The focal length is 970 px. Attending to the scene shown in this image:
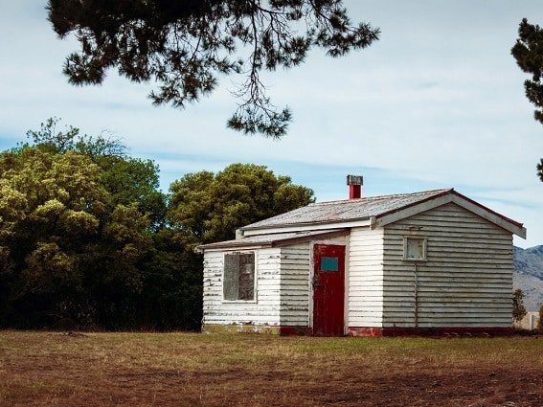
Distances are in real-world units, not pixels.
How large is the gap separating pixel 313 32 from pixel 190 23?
2278mm

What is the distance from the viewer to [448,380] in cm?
1389

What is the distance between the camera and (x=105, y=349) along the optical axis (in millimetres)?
18895

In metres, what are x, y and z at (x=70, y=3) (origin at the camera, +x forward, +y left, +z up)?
(13.47, 2.77, 2.76)

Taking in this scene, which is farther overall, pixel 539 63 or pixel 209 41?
pixel 539 63

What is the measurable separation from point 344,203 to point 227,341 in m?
9.55

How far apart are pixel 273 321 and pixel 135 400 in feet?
45.5

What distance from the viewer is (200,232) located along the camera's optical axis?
35334 mm

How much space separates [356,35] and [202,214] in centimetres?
1935

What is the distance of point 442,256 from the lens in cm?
2665

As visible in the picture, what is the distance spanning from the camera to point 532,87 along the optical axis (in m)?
24.9

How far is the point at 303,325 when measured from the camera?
85.1 ft

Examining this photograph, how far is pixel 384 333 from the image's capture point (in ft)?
83.2

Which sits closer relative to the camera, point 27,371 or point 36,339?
point 27,371

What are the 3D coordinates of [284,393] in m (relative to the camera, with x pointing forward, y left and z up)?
(12.68, -0.18, -2.47)

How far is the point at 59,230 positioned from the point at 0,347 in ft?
40.9

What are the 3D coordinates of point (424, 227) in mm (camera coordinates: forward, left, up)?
(26351, -4172, -652)

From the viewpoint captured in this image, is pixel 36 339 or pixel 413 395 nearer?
pixel 413 395

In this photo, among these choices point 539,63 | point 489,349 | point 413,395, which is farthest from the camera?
point 539,63

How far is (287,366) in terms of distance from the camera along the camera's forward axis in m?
16.0

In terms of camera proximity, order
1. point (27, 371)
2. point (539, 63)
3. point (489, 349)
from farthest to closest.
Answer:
point (539, 63) → point (489, 349) → point (27, 371)

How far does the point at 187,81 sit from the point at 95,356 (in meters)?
5.17

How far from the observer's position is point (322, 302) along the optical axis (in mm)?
26226
